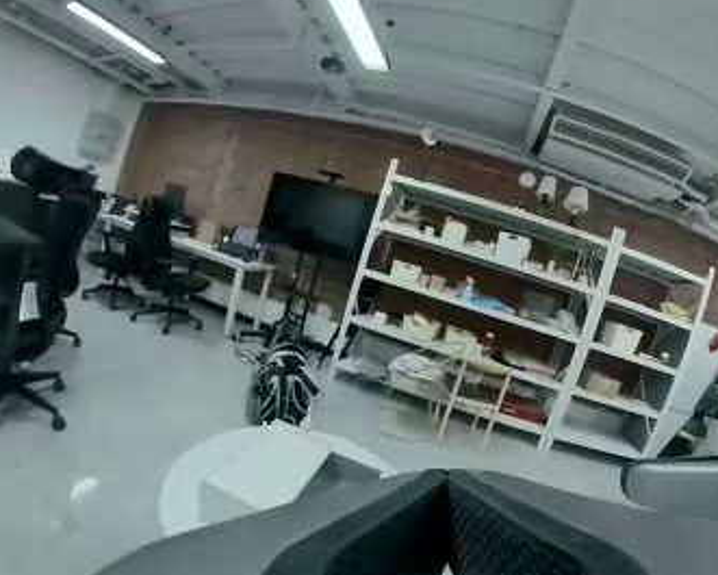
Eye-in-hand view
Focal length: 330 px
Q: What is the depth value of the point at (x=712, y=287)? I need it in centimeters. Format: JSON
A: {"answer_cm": 217}
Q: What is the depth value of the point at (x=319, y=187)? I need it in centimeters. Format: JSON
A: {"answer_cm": 308}
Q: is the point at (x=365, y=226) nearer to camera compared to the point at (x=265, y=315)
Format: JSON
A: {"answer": true}
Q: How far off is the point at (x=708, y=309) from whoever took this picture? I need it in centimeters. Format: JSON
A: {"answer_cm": 218}
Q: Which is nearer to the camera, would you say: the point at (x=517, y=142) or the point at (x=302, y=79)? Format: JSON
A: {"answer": "point at (x=517, y=142)"}
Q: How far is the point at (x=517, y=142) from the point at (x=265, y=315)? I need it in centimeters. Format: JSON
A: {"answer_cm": 322}
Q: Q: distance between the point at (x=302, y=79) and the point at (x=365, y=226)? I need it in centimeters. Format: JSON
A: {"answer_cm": 200}
